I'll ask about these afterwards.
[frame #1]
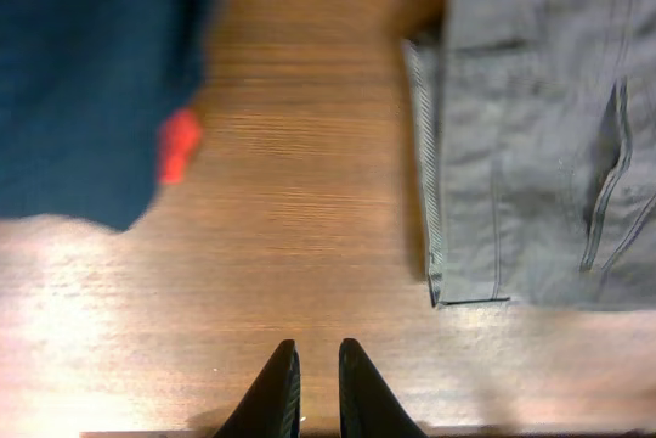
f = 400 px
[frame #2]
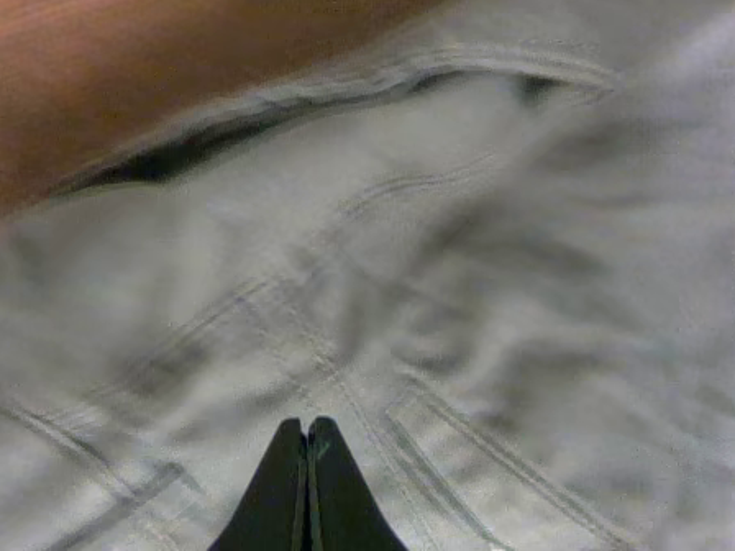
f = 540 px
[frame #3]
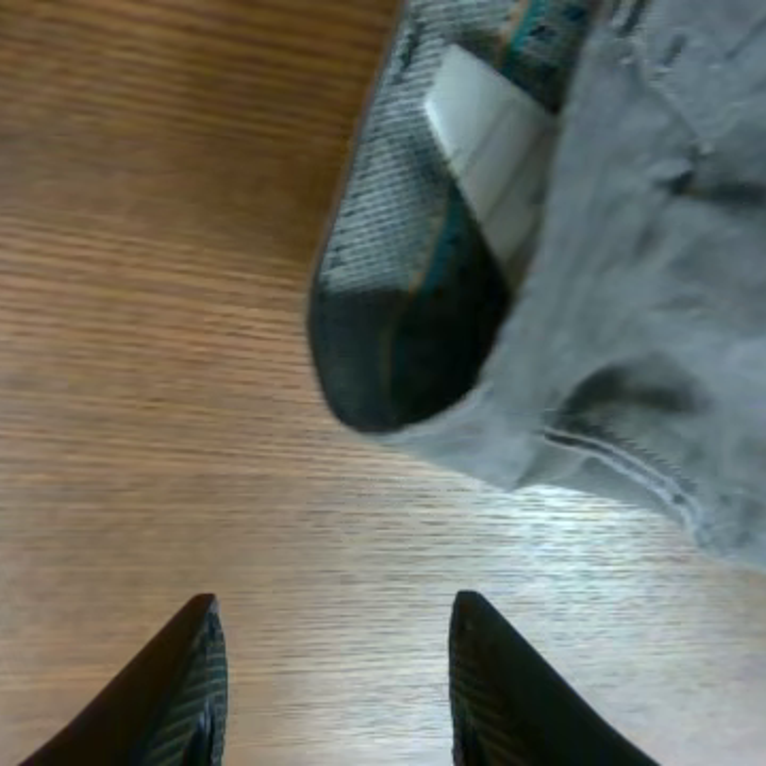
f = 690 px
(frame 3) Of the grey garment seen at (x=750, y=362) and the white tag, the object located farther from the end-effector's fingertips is the grey garment.
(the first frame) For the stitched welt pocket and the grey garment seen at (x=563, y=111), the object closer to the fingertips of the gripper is the grey garment.
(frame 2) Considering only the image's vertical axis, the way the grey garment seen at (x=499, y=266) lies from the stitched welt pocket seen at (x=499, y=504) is up.
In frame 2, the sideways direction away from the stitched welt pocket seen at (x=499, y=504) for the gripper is left.
